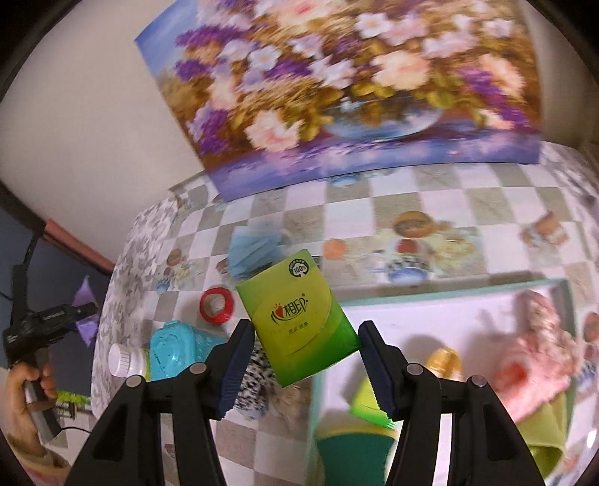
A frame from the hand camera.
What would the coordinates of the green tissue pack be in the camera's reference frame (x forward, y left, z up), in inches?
4.3, 0.1, -1.1

